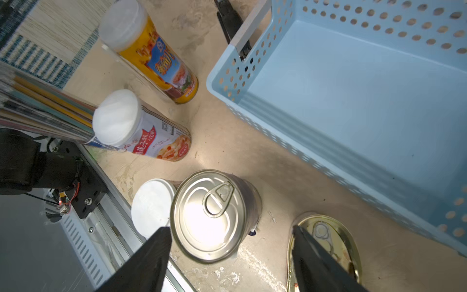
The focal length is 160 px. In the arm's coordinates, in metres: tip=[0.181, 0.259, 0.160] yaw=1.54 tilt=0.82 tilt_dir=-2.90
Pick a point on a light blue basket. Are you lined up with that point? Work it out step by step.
Light blue basket: pixel (347, 82)
Spot straight below the gripper: (247, 226)
Error right in the image ≈ 0.136 m
Error up in the image ≈ 0.176 m
Image right, in the arm's axes = (cos(yaw), sin(yaw)) = (cos(1.54), sin(1.54)) = (0.031, 1.000)
Image up, in the arm's axes = (-sin(yaw), cos(yaw)) = (-1.000, 0.031)
Move = error right × image right + error up × image up = 0.136 × (0.031, 1.000) + 0.176 × (-1.000, 0.031) = (-0.172, 0.141) m
New position = tip + move = (0.181, 0.259) + (-0.172, 0.141) = (0.009, 0.400) m
Distance to move = √((-0.172)² + 0.141²) = 0.222 m
Lined up (within 0.02 m)? 0.222 ≥ 0.02, so no
